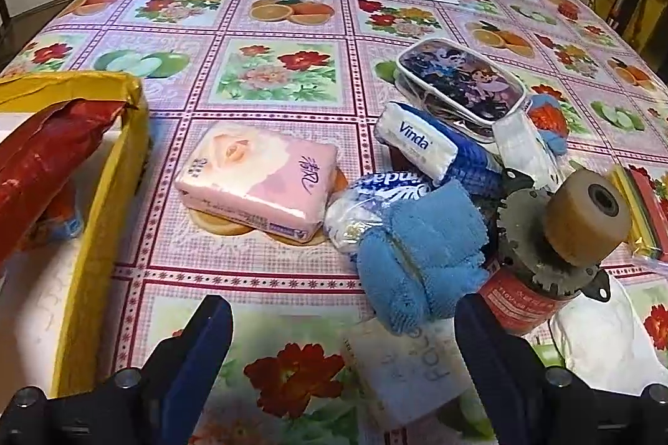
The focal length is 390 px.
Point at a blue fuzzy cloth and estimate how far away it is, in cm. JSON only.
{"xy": [421, 252], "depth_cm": 14.4}
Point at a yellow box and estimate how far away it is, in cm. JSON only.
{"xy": [103, 239], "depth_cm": 15.0}
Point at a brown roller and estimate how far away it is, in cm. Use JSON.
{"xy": [589, 215], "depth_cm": 11.4}
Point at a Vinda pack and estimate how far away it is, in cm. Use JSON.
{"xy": [418, 143], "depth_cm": 18.2}
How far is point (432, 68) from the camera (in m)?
0.275
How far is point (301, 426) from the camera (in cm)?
14.0
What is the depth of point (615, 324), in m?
0.167
